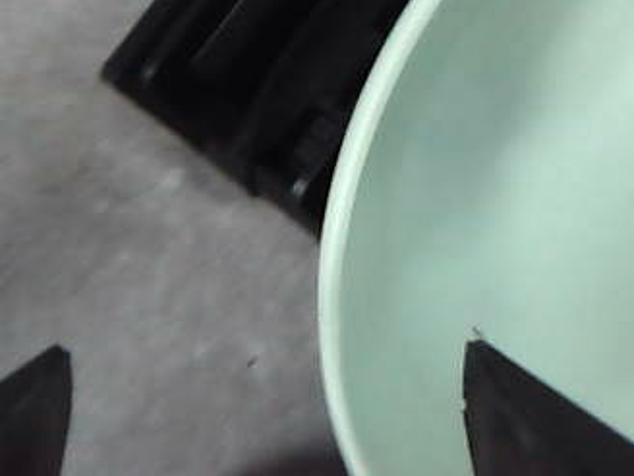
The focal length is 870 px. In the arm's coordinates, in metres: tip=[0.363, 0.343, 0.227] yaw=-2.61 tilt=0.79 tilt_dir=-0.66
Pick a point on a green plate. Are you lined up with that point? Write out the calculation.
Green plate: pixel (602, 165)
Going straight down, the gripper lands at: (379, 411)
Offset right in the image ≈ 0.051 m
Offset up in the image ≈ 0.059 m
Image right, in the arm's axes = (cos(yaw), sin(yaw)) = (cos(-2.61), sin(-2.61)) = (-0.862, -0.507)
Image up, in the arm's axes = (-sin(yaw), cos(yaw)) = (0.507, -0.862)
Move = offset right · image right + offset up · image up = 0.051 · (-0.862, -0.507) + 0.059 · (0.507, -0.862) = (-0.014, -0.077) m
Target = tip + move = (0.363, 0.343) + (-0.014, -0.077) = (0.349, 0.266) m
Distance to move = √((-0.014)² + (-0.077)²) = 0.078 m
Lined up (within 0.02 m)? 0.078 ≥ 0.02, so no
